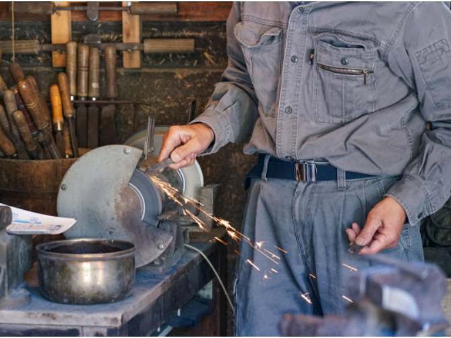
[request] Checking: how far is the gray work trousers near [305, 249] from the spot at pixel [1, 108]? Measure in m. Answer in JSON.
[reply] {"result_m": 0.93}
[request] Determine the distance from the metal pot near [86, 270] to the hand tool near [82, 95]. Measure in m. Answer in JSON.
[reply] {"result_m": 0.91}
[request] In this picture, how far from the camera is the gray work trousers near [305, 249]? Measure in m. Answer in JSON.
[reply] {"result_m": 1.56}
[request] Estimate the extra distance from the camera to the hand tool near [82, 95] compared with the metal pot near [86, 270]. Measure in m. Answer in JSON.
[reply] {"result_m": 0.80}
